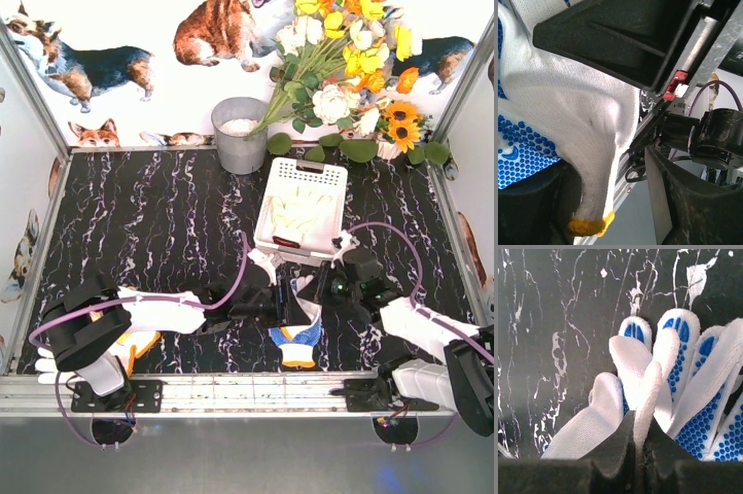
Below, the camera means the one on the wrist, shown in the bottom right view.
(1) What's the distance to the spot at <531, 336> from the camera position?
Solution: ~29.5cm.
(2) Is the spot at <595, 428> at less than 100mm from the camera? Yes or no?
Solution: No.
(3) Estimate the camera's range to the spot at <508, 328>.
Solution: ~33.2cm.
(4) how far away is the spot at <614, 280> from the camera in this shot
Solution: ~19.4cm.
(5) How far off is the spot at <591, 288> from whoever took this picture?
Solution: ~21.3cm.
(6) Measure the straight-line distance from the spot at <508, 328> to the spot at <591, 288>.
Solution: ~16.5cm.
